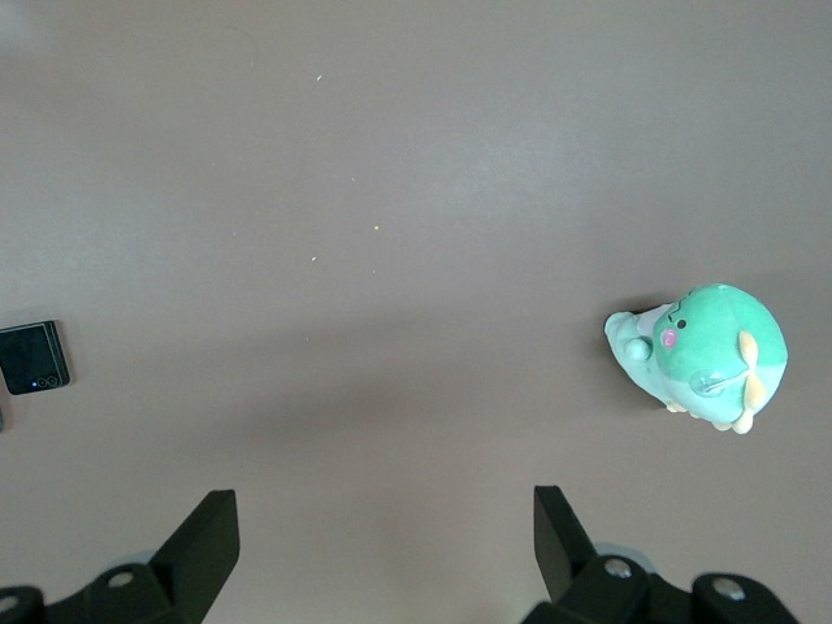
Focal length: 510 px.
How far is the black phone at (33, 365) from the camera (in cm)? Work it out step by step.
Actual size ≈ 8.2 cm
Opposite edges: (26, 326), (38, 391)
Size in pixels = √((38 − 26)² + (391 − 326)²) = 66 px
Distance = focal length × actual size / size in pixels = 510 × 8.2 / 66 = 63.4 cm
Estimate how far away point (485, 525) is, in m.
0.635
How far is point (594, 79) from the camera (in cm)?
54.7
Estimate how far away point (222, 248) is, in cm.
59.5
